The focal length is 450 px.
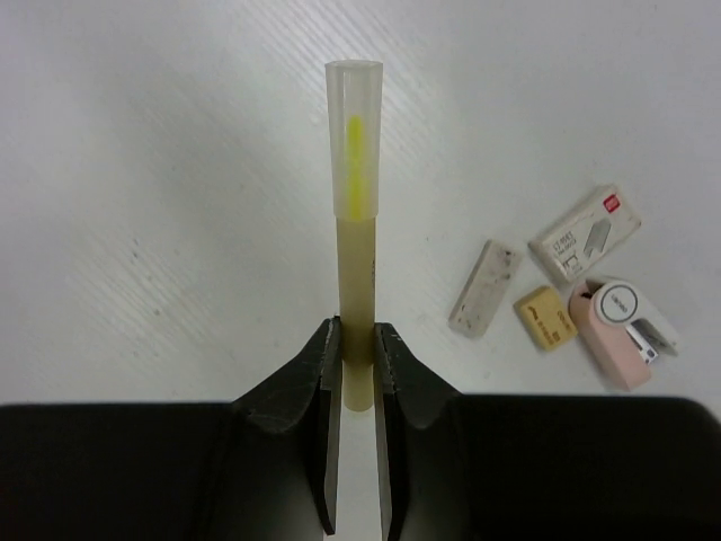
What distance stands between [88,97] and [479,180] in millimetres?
225

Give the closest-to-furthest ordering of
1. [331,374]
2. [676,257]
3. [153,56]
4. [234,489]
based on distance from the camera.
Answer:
1. [234,489]
2. [331,374]
3. [153,56]
4. [676,257]

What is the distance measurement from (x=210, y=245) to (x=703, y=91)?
30.1 cm

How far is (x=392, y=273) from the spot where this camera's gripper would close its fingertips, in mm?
113

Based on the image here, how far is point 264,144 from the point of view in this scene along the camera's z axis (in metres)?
0.251

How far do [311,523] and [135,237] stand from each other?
22.3 centimetres

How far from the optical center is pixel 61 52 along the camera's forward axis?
0.795ft

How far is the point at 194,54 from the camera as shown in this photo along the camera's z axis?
0.245m

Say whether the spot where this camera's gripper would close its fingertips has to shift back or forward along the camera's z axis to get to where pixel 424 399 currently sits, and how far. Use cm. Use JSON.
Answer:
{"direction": "back", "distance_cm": 6.9}

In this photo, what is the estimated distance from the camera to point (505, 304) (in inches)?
10.38

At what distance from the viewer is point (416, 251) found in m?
0.259

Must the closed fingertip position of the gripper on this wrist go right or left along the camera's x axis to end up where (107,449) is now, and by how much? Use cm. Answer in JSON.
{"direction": "left", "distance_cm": 1.8}

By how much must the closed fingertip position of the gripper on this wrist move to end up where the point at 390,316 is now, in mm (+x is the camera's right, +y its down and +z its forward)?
(20, 7, 112)

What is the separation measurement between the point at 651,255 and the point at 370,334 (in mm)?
216

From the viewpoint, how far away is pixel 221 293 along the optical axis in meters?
0.256

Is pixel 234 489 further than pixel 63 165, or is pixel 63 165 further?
pixel 63 165

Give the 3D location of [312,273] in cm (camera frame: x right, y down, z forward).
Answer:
(-2.5, 0.3, 25.7)

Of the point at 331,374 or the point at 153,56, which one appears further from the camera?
the point at 153,56

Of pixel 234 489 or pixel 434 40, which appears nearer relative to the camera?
pixel 234 489

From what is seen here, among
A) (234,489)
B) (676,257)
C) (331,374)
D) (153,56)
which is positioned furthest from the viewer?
(676,257)

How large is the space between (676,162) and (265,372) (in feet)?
0.896

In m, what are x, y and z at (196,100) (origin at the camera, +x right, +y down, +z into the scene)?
(-0.090, -0.094, 0.247)

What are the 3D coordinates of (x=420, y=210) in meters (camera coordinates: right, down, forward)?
(0.037, -0.034, 0.257)

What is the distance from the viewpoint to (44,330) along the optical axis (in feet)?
0.832

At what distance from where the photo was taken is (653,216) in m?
0.262

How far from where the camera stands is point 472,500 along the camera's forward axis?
0.034 metres

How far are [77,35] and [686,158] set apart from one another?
356 mm
